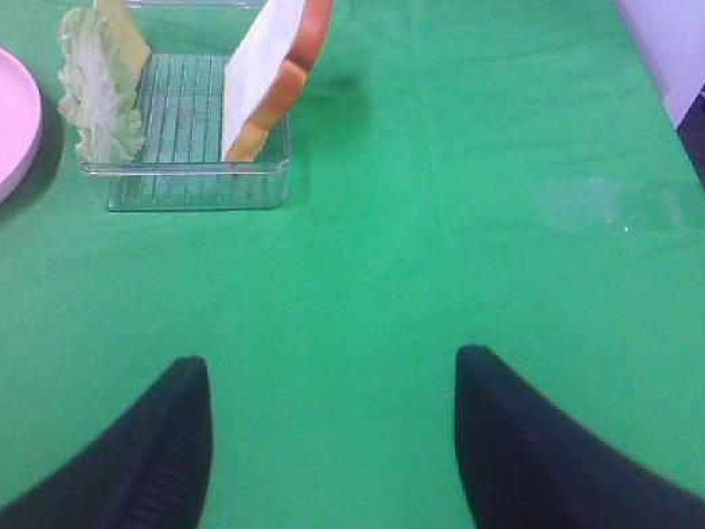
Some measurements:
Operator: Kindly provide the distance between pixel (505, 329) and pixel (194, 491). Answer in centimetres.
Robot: Around 33.5 cm, point to point.
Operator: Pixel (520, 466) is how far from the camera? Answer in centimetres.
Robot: Looks like 9.1 cm.
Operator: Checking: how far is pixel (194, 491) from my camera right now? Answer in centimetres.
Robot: 10.5 cm from the camera.
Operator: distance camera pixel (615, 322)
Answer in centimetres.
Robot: I'd say 42.9 cm.
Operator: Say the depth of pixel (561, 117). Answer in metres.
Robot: About 0.544 m from the camera.
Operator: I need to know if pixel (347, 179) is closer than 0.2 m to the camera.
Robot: no
